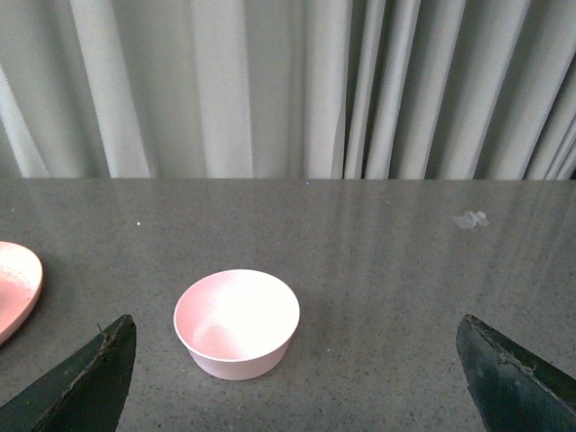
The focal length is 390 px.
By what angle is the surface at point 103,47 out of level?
roughly 87°
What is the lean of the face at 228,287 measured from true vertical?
roughly 18°
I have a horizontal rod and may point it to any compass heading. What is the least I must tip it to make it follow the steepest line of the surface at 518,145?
roughly 82°
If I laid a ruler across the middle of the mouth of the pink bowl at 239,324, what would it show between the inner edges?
roughly 11.3 cm
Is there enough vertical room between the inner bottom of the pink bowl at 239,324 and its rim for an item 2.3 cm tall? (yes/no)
yes
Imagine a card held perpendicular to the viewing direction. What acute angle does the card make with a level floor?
roughly 60°
